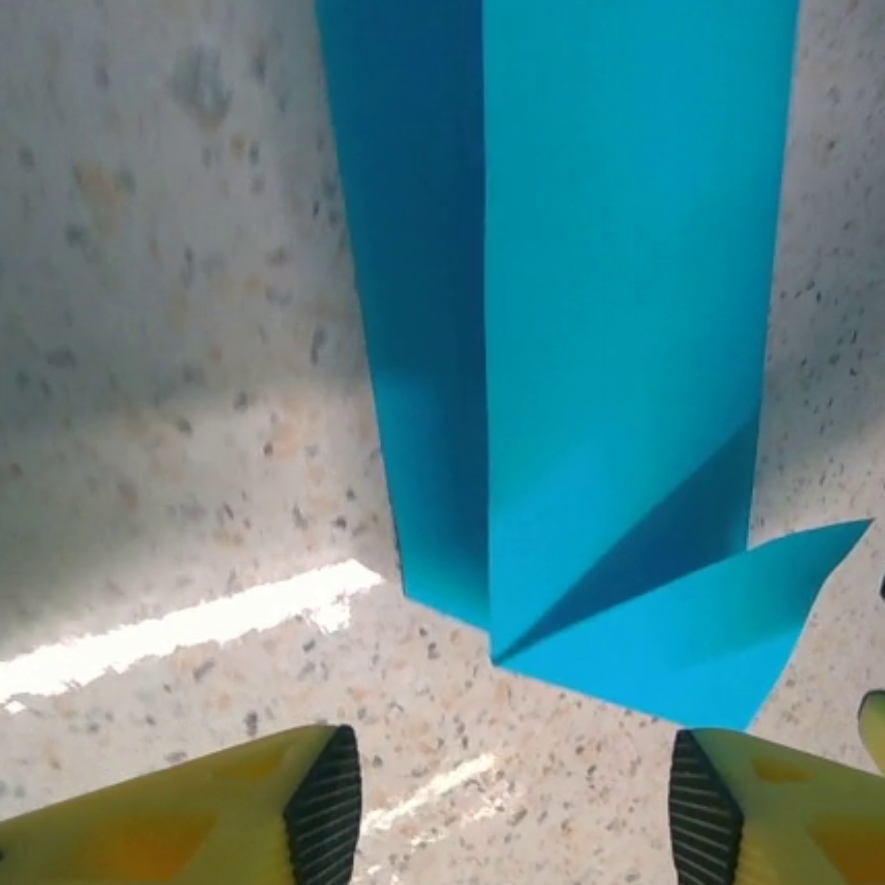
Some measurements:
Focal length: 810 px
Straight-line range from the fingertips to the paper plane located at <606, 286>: 7.8 cm.
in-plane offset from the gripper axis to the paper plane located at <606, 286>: 1.5 cm to the right, 3.9 cm up.
